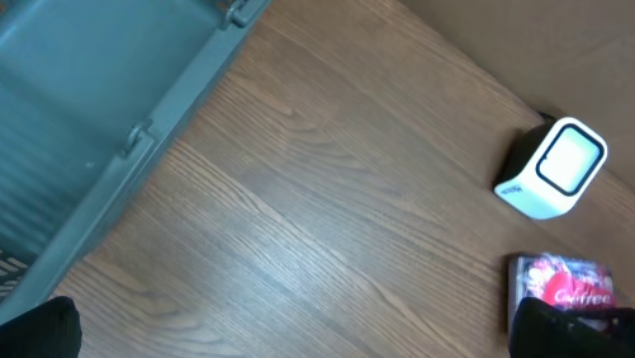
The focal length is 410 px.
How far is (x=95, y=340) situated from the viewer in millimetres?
433

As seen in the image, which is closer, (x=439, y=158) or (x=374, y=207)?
(x=374, y=207)

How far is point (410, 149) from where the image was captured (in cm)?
59.7

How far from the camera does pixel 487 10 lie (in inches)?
23.16

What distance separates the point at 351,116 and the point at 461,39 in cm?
22.8

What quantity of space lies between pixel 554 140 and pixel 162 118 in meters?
0.53

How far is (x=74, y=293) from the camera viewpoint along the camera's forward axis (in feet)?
1.43

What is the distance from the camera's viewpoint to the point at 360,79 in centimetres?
59.3

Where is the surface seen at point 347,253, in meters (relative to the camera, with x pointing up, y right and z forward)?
(-0.096, 0.038, 0.540)

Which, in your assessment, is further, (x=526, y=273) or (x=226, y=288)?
(x=526, y=273)

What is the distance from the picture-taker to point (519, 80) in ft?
2.14

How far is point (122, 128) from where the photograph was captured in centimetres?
47.1

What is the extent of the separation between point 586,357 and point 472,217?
22.42 inches

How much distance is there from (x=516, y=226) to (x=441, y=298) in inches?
6.55

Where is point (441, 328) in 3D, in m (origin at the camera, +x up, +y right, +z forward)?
(-0.198, 0.164, 0.560)

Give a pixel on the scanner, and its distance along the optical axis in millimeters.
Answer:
(551, 168), 576 millimeters

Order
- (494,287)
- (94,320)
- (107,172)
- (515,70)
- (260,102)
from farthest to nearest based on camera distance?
(515,70), (494,287), (260,102), (94,320), (107,172)

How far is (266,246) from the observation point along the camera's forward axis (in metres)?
0.51
